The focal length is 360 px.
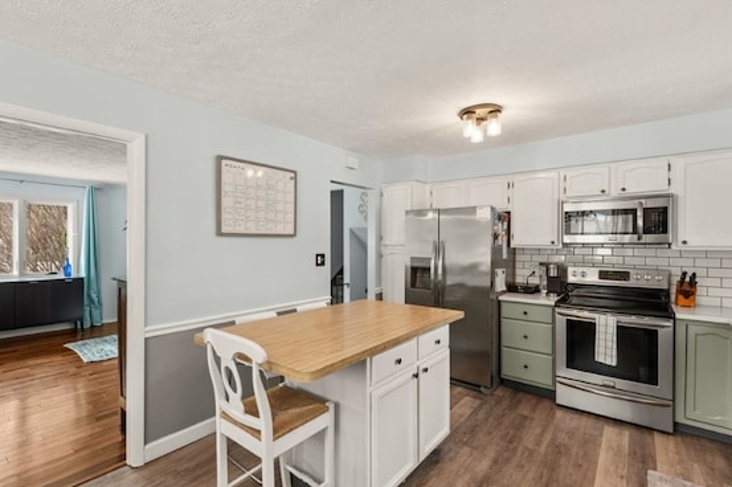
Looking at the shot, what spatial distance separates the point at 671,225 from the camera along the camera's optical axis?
293 centimetres

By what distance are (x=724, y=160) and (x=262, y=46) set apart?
3371 mm

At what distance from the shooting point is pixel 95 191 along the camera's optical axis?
580 cm

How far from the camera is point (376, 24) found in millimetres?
1635

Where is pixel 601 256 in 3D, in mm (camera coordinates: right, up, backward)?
(2226, -115, -3466)

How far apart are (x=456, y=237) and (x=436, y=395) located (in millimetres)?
1671

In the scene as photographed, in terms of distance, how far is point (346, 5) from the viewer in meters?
1.51

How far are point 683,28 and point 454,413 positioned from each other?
286 centimetres

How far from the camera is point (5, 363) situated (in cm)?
405

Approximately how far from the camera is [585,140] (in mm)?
3383

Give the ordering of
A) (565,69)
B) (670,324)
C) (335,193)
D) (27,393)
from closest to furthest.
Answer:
(565,69)
(670,324)
(27,393)
(335,193)

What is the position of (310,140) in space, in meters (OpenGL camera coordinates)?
(-0.54, 0.98, -3.43)

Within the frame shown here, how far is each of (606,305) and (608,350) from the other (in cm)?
39

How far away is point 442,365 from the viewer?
2366 mm

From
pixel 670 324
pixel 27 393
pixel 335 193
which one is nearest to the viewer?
pixel 670 324

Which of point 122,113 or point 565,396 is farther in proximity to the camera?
point 565,396

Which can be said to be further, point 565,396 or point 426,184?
point 426,184

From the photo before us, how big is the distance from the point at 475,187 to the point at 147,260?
10.4 ft

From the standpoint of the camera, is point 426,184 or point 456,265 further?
point 426,184

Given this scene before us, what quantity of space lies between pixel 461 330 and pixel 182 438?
250 cm

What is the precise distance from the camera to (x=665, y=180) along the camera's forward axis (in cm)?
298

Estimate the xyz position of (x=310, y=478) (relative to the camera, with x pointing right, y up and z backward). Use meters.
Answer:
(-0.30, -1.25, -1.93)

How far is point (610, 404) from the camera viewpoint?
9.57 feet
